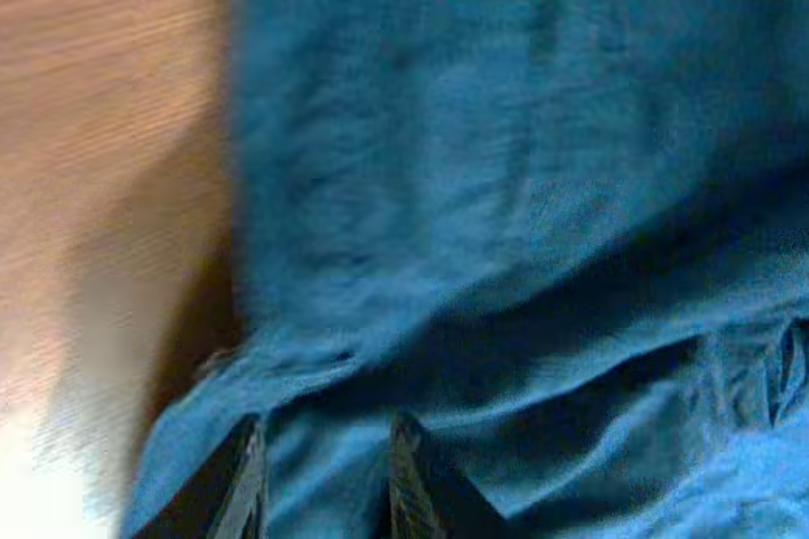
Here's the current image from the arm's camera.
Looking through the wrist camera, the vertical separation between the gripper's forward line and the blue cloth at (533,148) is 1.1 in up.
I need to move sideways to line up with the blue cloth, and the move is 2.9 in right.
In the pointing direction, the distance still to close between the jaws and the blue cloth is 4.3 in.
